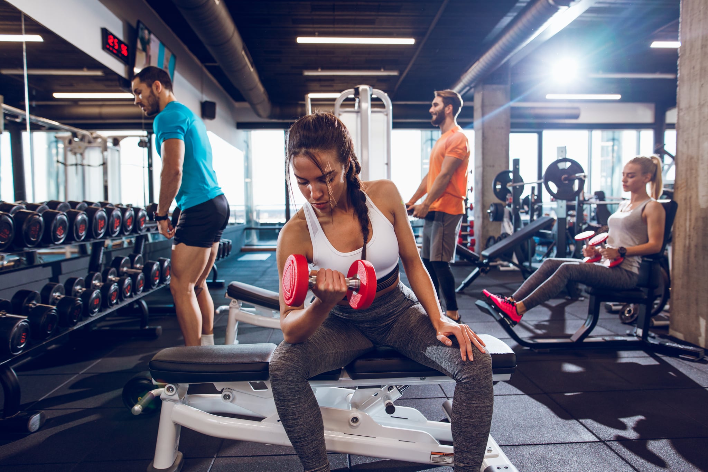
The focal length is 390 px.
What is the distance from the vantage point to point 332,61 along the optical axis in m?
5.33

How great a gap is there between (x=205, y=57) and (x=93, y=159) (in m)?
2.85

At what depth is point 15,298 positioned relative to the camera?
5.79ft

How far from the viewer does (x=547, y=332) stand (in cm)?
250

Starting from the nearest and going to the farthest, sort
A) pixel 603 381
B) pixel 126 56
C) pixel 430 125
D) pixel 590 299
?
pixel 603 381, pixel 590 299, pixel 126 56, pixel 430 125

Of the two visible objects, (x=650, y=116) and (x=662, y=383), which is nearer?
(x=662, y=383)

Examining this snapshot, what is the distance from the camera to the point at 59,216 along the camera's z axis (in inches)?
72.9

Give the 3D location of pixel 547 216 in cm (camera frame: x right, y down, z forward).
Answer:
(171, -17, 348)

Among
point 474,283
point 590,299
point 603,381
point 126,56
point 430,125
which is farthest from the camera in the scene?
point 430,125

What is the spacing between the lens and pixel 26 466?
1223 mm

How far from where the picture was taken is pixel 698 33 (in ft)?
7.04

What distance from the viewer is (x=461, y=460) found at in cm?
89

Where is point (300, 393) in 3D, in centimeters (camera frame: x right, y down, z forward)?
(-13, 37, 92)

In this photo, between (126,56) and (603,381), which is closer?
(603,381)

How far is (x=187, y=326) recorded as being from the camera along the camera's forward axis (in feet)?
5.72

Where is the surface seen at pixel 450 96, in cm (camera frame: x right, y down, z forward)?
(59, -86, 241)

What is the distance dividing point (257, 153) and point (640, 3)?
614cm

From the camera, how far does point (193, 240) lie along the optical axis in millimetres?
1739

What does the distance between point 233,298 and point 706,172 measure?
2556 millimetres

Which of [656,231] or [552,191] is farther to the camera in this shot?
[552,191]

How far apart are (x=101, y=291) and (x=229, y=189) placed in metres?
4.29

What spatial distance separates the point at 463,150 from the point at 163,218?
163cm

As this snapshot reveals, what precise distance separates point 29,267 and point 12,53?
1.15 metres
